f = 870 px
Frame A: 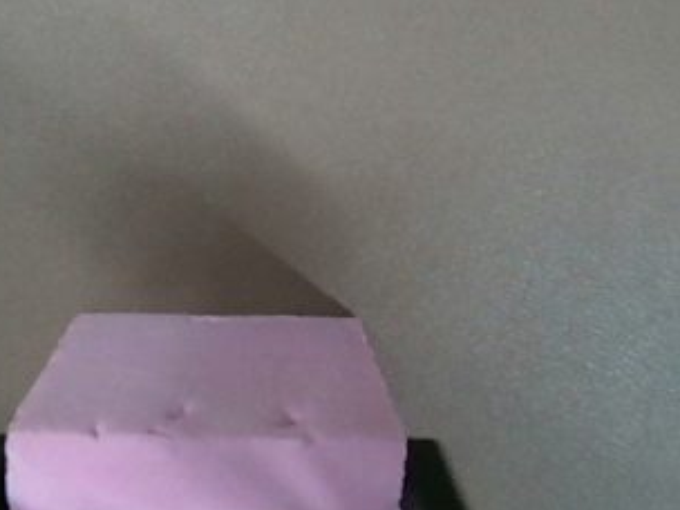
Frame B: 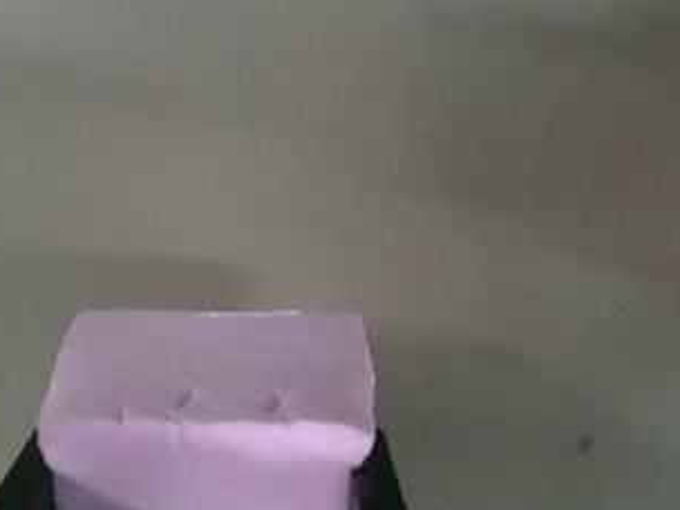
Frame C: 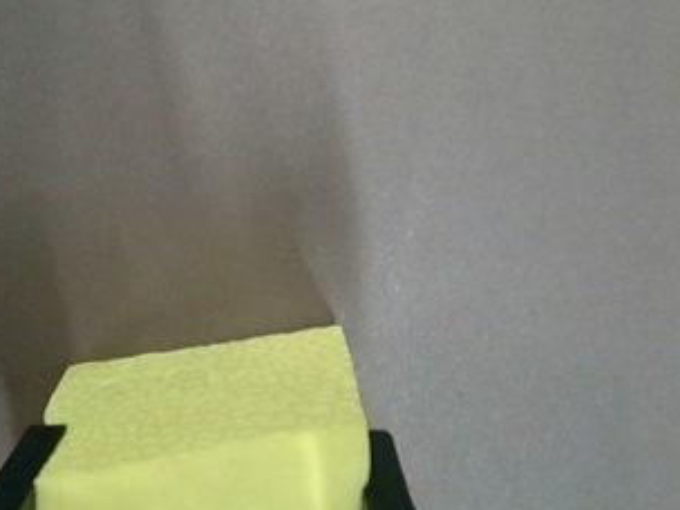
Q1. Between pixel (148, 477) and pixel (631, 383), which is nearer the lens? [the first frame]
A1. pixel (148, 477)

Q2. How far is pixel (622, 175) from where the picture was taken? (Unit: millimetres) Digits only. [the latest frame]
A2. 197

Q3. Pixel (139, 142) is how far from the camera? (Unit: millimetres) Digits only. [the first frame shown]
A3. 179

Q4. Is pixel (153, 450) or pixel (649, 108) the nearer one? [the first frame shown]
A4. pixel (153, 450)

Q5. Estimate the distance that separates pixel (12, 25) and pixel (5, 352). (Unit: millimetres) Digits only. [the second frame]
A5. 101

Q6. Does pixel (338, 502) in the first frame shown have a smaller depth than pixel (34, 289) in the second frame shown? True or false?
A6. true

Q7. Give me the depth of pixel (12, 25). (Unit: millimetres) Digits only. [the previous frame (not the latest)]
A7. 240

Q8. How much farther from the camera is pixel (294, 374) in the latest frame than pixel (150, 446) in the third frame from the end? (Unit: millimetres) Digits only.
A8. 35

